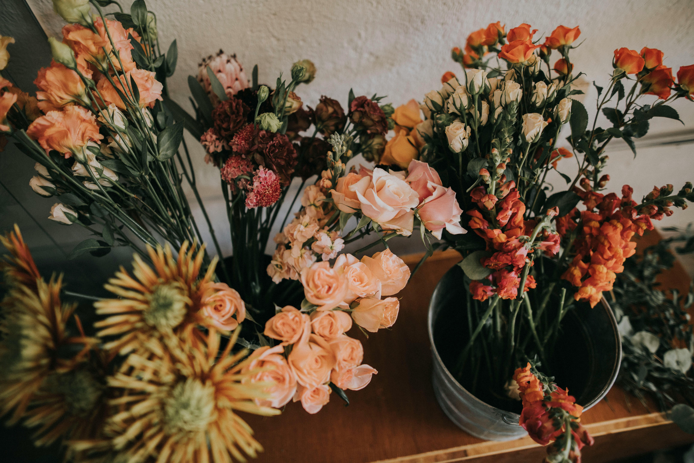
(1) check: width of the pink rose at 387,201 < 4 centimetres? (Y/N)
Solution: N
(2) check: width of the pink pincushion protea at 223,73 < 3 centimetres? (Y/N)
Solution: N
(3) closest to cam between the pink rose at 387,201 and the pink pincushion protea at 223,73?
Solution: pink rose
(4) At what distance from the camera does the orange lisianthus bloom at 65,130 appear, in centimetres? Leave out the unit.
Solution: 38.8
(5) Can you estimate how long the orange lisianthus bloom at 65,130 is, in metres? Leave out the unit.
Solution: 0.068
